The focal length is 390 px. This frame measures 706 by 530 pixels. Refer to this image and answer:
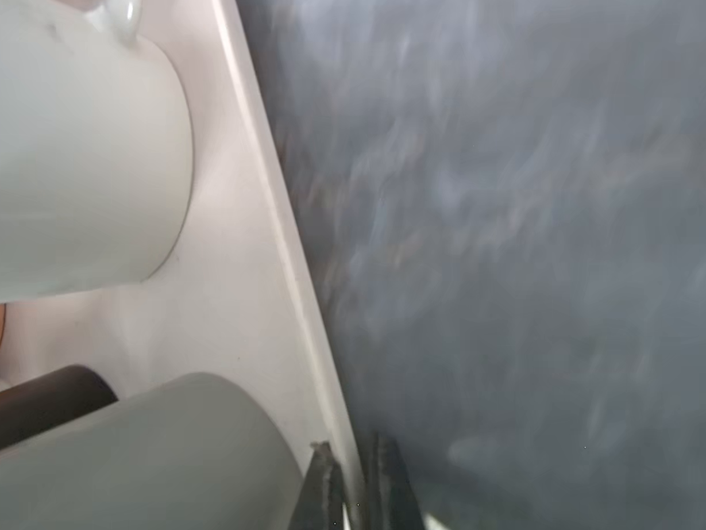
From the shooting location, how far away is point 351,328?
100 millimetres

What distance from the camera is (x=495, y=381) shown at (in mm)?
84

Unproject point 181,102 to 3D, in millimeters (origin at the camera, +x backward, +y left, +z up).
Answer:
(-118, 54, 48)

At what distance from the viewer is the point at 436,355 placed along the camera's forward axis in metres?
0.090

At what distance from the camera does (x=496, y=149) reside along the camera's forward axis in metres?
0.079

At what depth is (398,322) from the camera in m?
0.093

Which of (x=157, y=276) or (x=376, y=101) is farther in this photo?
(x=157, y=276)

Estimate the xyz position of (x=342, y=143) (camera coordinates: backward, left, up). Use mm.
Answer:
(-96, 3, 29)

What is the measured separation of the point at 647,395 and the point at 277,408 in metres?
0.085

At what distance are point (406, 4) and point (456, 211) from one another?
0.154ft

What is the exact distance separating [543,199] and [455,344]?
3.5cm

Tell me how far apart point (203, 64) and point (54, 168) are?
0.163 ft

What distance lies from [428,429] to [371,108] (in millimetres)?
73

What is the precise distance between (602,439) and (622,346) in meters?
0.017

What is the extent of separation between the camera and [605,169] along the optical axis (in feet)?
0.230

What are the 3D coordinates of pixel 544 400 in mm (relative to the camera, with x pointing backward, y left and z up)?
(-80, -39, -25)

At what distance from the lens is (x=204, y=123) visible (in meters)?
0.116

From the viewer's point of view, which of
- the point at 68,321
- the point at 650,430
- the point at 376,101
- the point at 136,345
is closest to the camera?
the point at 650,430

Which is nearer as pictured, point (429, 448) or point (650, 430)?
point (650, 430)

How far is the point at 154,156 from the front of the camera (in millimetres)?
111

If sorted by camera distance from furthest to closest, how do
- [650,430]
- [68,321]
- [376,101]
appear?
[68,321]
[376,101]
[650,430]

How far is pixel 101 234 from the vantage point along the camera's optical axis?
0.361 ft

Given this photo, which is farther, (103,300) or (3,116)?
(103,300)
